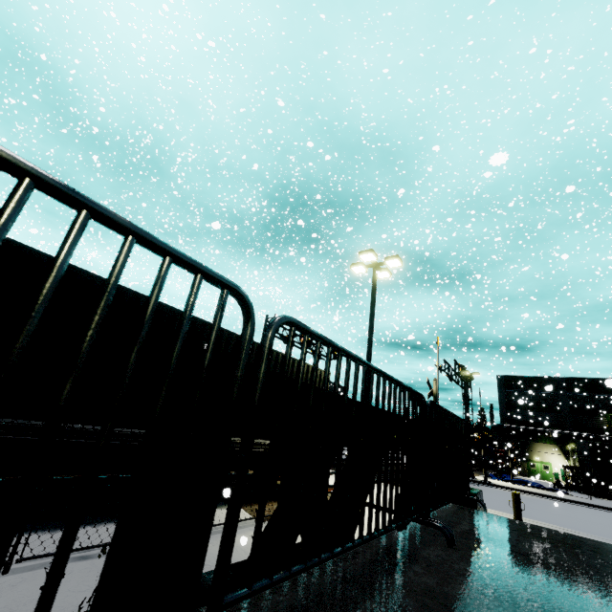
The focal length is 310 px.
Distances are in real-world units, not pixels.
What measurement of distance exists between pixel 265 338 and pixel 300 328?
0.63 ft

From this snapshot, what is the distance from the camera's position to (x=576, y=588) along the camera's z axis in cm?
171

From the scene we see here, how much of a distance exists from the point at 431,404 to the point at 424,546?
103 centimetres

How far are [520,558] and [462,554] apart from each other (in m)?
0.46

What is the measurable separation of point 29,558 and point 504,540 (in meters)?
5.50

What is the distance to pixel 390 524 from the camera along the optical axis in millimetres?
1708

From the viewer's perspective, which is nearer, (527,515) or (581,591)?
(581,591)

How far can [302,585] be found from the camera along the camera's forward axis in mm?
1276

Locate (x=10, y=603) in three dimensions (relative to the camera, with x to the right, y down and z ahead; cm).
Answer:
(-313, 316, 325)

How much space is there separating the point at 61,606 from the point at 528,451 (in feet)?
196

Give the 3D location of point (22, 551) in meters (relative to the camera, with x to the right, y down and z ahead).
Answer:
(-3.61, 3.12, 3.90)

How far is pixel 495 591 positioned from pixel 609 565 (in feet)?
5.10

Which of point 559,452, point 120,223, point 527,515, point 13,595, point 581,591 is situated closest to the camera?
point 120,223

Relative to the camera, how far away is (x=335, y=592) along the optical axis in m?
1.26

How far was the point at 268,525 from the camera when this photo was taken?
2.68 m

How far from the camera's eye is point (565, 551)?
244cm

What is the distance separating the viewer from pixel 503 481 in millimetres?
28297

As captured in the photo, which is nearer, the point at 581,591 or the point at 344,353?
the point at 344,353

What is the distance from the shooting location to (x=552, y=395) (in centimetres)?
4759

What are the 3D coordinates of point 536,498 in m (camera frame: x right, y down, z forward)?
(16.37, 13.66, 21.69)

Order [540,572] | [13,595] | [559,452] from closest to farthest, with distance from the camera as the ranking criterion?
[540,572] < [13,595] < [559,452]

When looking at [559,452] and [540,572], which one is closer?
[540,572]

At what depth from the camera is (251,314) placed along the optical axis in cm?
96
